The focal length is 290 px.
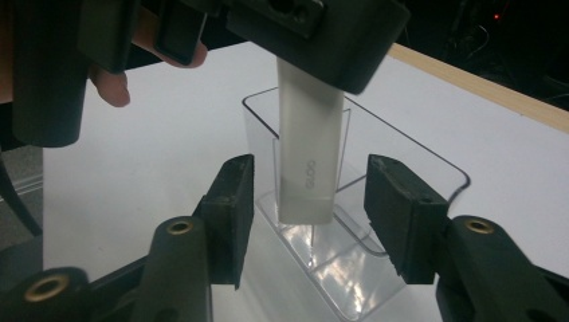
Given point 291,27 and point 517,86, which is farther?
point 517,86

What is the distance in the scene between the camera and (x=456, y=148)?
0.304 meters

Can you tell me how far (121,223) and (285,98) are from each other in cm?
22.0

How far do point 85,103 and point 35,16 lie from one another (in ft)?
1.086

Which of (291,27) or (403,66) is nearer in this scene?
(291,27)

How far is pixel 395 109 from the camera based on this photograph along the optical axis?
0.363 m

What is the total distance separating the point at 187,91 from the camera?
1.343ft

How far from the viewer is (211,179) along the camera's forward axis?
28.1 cm

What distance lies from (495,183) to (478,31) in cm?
172.2

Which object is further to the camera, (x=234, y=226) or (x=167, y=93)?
(x=167, y=93)

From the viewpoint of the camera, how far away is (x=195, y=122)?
1.156 feet

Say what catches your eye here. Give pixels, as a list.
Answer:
- clear divided container [376, 269]

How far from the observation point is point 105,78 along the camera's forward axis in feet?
0.429

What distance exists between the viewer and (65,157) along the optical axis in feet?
1.015

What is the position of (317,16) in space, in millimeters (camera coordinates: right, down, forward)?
(8, -33, 66)

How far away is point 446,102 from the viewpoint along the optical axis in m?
0.370

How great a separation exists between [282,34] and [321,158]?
0.127 feet

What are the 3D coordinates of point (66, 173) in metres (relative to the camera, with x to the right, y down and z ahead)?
(-0.219, 0.012, 0.292)
